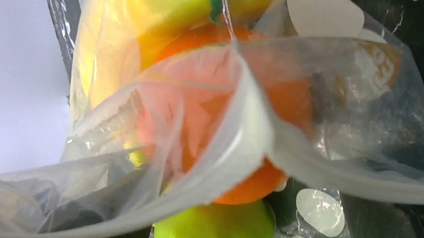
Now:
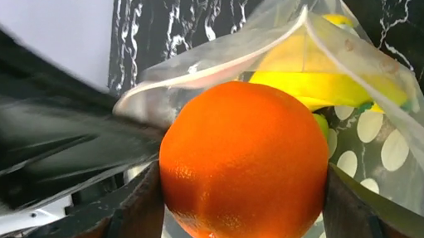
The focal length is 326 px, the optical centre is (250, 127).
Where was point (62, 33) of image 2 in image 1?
[4, 40]
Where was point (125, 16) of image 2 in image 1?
[57, 10]
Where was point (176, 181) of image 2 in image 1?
moved
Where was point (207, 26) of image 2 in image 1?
hidden
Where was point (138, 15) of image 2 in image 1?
[65, 10]
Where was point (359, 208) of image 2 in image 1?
on the gripper
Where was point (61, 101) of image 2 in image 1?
moved
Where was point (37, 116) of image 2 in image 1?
out of view
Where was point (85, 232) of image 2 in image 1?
on the gripper
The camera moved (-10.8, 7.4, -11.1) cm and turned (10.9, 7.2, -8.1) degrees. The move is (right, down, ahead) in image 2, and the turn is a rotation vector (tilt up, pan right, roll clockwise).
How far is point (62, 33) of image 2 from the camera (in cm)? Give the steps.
In image 1: (4, 40)
Lens distortion: small
Corrected for the turn = (4, 40) rotated by (-10.9, -7.2, 8.1) degrees = (-42, 60)
Parallax in x = -42 - 62 = -104 px
Pixels from centre = -42 - 250 = -292 px
Depth = (focal length * move right - pixels from centre * move ahead) / parallax = (326 * (-10.8) - (-292) * (-11.1)) / (-104) = (-3520.8 - 3241.2) / (-104) = -6762 / (-104) = 65.0 cm
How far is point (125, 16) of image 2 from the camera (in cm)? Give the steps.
In image 1: (57, 10)
Lens distortion: small
Corrected for the turn = (57, 10) rotated by (-10.9, -7.2, 8.1) degrees = (26, 41)
Parallax in x = 26 - 125 = -99 px
Pixels from centre = 26 - 250 = -224 px
Depth = (focal length * move right - pixels from centre * move ahead) / parallax = (326 * (-10.8) - (-224) * (-11.1)) / (-99) = (-3520.8 - 2486.4) / (-99) = -6007.2 / (-99) = 60.7 cm
